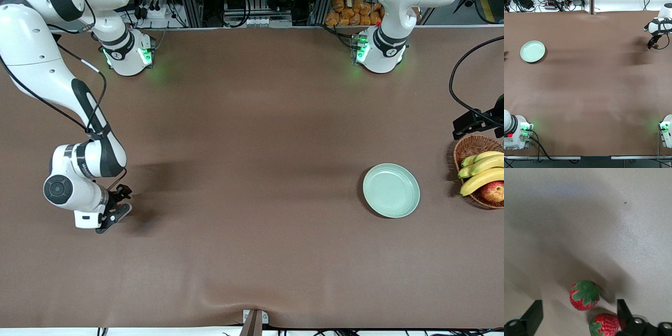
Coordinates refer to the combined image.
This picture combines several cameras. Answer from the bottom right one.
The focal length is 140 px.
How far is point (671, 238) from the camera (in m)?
0.140
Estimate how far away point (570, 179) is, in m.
0.133
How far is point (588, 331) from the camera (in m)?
0.173
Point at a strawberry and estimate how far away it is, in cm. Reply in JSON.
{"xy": [584, 295], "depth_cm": 13.9}
